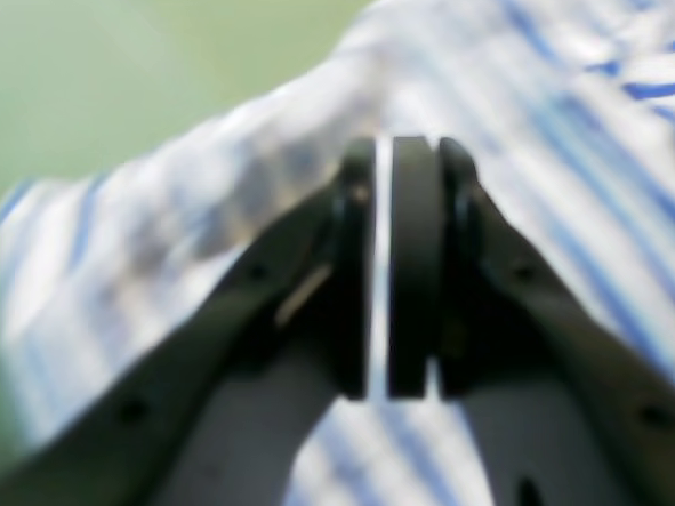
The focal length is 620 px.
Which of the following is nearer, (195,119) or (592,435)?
(592,435)

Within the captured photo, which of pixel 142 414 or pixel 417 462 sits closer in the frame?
pixel 142 414

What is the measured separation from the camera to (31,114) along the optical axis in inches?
9.96

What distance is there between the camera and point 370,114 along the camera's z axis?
0.199 meters

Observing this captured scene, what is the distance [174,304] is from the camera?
19.2 cm

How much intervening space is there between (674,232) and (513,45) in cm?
8.1

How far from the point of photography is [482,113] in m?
0.196

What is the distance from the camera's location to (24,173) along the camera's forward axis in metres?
0.243

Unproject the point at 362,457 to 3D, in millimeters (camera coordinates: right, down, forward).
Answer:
(8, 57, 177)

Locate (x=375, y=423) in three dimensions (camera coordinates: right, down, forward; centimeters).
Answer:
(1.1, 4.8, 17.9)

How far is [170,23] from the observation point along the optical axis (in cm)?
26.1

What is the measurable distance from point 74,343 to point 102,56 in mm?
129

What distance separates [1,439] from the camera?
0.676 feet

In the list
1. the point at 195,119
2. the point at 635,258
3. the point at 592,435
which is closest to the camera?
the point at 592,435

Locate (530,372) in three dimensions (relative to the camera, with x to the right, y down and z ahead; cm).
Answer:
(2.4, 1.5, 7.6)

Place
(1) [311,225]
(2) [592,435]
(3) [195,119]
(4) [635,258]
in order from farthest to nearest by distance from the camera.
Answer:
(3) [195,119] → (4) [635,258] → (1) [311,225] → (2) [592,435]

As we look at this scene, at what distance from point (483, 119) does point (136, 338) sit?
126mm

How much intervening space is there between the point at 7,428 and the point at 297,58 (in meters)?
0.164

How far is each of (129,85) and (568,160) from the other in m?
0.172

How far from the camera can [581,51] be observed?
0.658ft

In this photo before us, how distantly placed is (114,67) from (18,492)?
23.0 centimetres

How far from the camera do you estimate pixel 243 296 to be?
0.083 metres

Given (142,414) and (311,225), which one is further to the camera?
(311,225)
